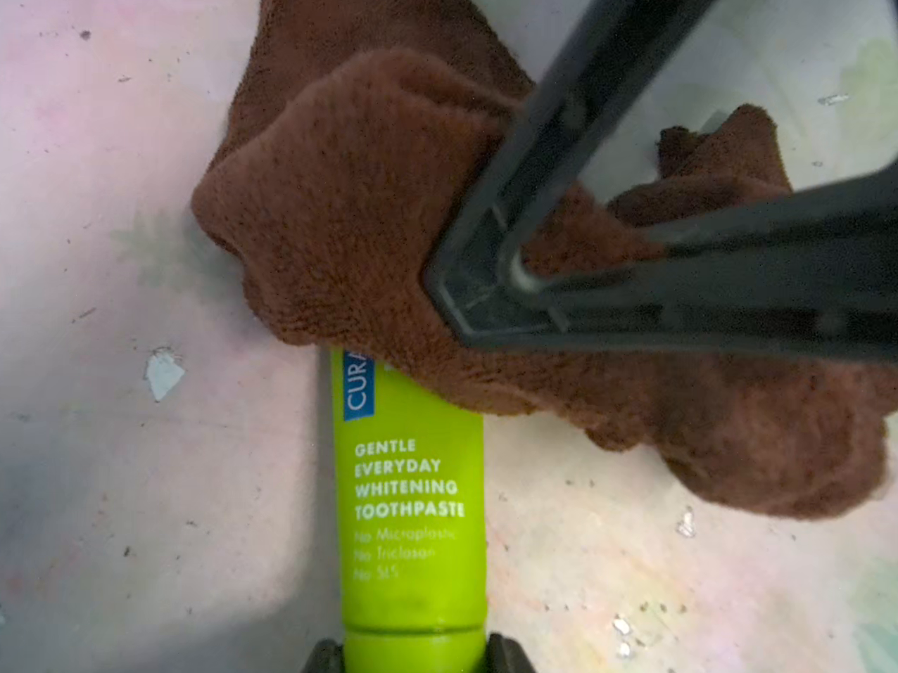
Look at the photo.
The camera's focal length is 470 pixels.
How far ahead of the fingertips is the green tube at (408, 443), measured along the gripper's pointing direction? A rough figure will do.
1 cm.
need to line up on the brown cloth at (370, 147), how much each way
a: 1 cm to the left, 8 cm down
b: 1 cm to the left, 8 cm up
b
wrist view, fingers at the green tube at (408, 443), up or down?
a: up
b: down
a
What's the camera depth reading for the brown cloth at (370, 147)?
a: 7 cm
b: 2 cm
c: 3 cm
a
